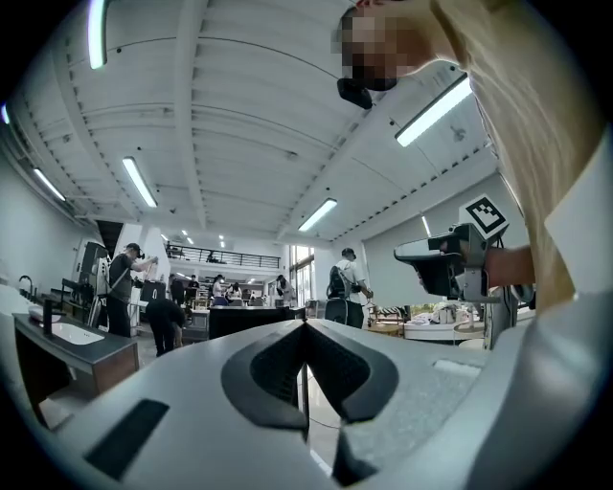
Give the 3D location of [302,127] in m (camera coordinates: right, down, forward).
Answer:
(-0.043, -1.396, 1.414)

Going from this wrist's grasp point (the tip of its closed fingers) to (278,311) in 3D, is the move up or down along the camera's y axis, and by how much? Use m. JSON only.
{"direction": "down", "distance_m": 0.280}

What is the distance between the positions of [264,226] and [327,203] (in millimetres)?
1957

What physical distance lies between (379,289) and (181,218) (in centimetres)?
523.7

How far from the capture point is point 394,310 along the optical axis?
8.183ft

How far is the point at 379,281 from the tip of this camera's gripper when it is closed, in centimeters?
398.8

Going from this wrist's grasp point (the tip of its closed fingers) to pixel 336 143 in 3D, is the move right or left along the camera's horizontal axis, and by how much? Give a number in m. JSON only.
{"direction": "right", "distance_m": 0.388}

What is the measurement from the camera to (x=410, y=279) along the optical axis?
2816mm

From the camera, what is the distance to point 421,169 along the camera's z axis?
192.1 centimetres

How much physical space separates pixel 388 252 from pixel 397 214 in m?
0.97

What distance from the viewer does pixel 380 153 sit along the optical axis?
5.686 ft

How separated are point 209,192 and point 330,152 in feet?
7.18

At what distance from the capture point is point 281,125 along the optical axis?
4.489 ft

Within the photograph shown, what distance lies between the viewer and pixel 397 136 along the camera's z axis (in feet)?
3.81

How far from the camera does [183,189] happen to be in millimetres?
2084

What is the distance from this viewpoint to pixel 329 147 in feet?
5.54

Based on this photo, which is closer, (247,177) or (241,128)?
(241,128)

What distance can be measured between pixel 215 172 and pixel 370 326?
391.9cm

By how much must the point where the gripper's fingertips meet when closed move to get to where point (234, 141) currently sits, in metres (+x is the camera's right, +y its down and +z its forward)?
(-0.902, -1.380, 1.358)

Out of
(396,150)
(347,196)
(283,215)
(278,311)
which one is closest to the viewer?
(278,311)

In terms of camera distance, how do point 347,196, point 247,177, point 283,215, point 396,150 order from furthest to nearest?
point 283,215 → point 347,196 → point 247,177 → point 396,150

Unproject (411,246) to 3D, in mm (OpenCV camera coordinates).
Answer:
(178, -1, 214)

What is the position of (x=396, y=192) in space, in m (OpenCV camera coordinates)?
(1.816, -1.097, 2.556)

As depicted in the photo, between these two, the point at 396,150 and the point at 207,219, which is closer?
the point at 396,150

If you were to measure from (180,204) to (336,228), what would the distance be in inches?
149.92

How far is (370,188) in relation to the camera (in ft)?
8.04

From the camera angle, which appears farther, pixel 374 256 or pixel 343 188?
pixel 374 256
